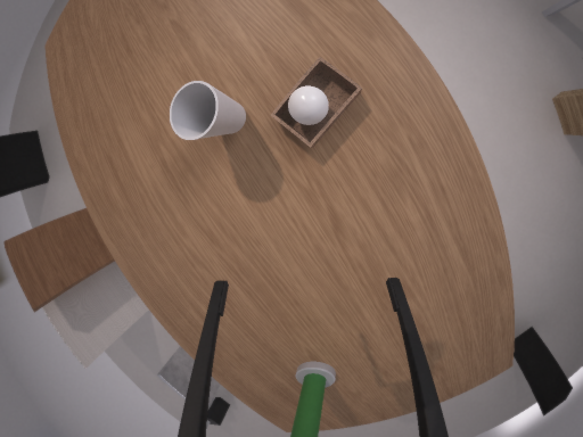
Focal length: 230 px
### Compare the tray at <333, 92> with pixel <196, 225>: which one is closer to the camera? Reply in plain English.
The tray at <333, 92>, by the look of it.

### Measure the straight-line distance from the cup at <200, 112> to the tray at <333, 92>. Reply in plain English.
Around 7.2 inches, point to point.

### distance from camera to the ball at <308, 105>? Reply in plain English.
Around 9.7 inches.

